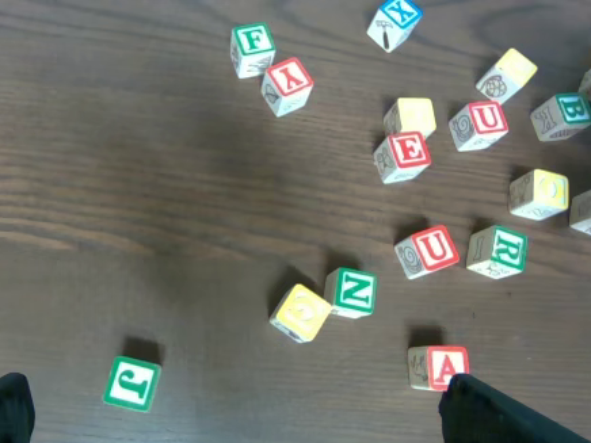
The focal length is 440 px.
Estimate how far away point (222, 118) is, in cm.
37.7
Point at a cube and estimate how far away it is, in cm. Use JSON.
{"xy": [136, 374], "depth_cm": 28.7}
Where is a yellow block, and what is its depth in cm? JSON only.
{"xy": [515, 65], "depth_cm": 38.4}
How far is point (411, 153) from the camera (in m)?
0.351
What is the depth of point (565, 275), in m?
0.368
